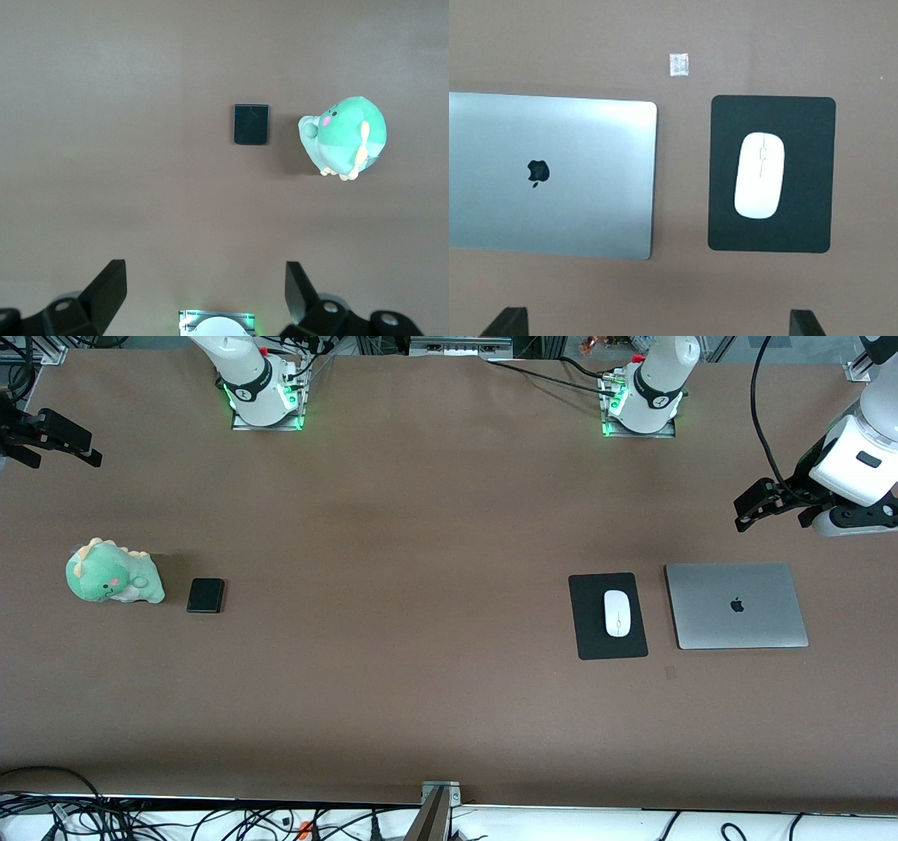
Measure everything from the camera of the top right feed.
Q: Robot self-check: advance 1000 mm in gripper direction; still short of the mouse at (761, 176)?
A: no
Q: how far is the mouse at (761, 176) off the gripper centerline, left or right?
A: Around 107 mm right.
